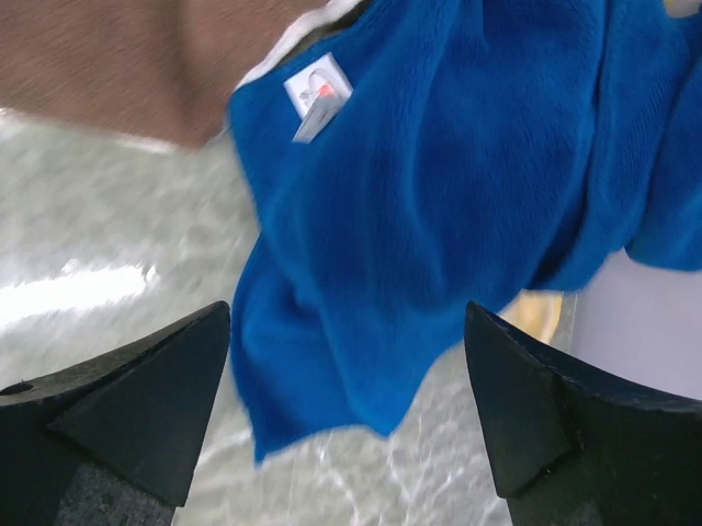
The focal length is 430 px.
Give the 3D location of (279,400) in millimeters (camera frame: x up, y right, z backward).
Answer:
(-73, -42, -224)

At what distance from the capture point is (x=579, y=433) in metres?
0.070

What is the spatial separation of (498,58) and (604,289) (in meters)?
0.174

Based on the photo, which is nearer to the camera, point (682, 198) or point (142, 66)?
point (142, 66)

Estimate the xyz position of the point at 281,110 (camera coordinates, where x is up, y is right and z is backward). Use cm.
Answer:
(6.0, -3.1, -17.0)

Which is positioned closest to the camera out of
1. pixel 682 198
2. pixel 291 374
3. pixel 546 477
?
pixel 546 477

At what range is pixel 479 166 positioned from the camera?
0.516 ft

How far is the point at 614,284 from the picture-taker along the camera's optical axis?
0.260 m

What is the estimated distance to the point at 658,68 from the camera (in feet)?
0.559

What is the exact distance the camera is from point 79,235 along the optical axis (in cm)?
17.6

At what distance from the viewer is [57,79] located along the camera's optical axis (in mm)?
134

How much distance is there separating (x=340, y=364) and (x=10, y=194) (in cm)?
14.7

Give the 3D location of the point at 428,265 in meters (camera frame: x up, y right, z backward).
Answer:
(-0.002, 0.026, -0.165)

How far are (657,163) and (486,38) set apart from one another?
0.088 meters

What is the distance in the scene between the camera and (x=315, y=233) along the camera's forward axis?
16.9 cm

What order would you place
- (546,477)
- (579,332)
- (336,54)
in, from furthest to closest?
(579,332) > (336,54) > (546,477)

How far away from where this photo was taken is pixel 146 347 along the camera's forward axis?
4.02 inches

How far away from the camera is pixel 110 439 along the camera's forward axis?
80 mm

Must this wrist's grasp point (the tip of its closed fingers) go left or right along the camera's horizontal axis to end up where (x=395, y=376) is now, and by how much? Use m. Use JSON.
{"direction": "right", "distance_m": 0.022}

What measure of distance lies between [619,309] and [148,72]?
0.907 ft

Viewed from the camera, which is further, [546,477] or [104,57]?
[104,57]

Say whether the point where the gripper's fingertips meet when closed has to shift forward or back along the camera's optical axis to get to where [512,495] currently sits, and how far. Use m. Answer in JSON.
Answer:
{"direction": "back", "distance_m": 0.048}

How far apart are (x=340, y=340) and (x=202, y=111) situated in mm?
106

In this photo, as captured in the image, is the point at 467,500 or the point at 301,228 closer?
the point at 301,228

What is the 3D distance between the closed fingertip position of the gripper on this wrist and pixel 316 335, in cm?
6.0

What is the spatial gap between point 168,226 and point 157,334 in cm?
8.4

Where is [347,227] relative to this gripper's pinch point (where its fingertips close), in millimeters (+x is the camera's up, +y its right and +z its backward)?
(31, 0, -17)
